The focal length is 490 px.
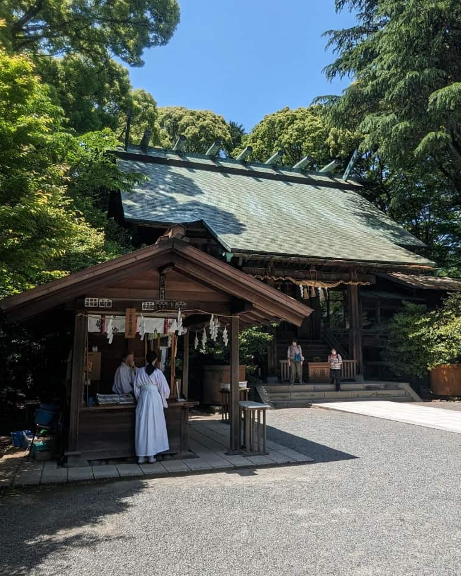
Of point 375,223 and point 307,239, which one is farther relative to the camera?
point 375,223

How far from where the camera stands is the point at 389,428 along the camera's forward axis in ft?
33.1

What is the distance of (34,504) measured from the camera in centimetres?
559

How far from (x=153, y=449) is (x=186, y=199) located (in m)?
11.7

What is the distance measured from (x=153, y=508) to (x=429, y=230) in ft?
83.2

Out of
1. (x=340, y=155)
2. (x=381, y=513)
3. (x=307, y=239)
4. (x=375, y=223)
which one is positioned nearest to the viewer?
(x=381, y=513)

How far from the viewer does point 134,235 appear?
15.8 meters

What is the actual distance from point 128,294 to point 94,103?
1451 cm

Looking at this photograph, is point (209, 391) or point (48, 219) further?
point (209, 391)

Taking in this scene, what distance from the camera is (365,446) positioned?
27.7 ft

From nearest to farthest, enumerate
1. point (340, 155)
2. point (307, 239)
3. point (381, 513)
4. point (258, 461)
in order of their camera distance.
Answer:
point (381, 513)
point (258, 461)
point (307, 239)
point (340, 155)

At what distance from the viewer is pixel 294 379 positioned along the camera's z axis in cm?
1519

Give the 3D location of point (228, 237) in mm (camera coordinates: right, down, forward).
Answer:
(-47, -1523, 14671)

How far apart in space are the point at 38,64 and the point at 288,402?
13.9 m

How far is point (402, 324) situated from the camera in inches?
616

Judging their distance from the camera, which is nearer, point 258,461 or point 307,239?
point 258,461

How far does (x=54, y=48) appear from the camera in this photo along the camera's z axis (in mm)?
18020

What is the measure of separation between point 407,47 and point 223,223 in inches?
354

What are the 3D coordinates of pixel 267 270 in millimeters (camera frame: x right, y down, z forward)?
(1159, -553, 14968)

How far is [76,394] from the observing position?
730 cm

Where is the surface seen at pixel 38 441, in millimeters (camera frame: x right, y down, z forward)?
(-2947, 2362, 7723)

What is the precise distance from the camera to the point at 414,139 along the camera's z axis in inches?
687

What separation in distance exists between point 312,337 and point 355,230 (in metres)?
4.48
